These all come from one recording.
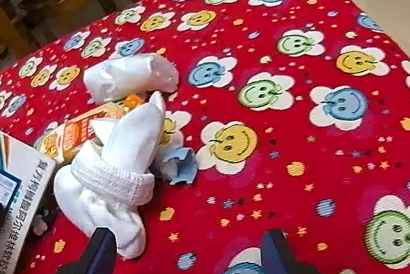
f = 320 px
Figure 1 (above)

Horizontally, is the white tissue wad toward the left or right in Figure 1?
left
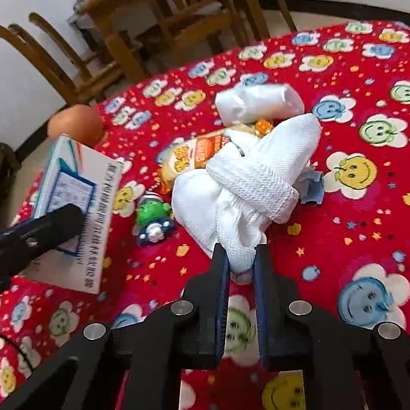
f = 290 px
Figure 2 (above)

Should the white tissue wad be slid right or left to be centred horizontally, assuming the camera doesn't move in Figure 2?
left
